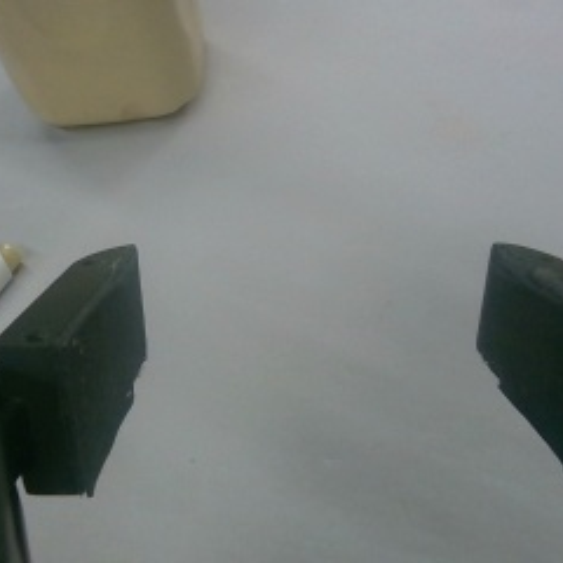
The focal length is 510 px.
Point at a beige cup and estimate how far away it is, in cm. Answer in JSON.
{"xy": [102, 57], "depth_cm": 20.6}
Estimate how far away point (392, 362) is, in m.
0.166
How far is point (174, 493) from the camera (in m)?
0.149
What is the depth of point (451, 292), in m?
0.179
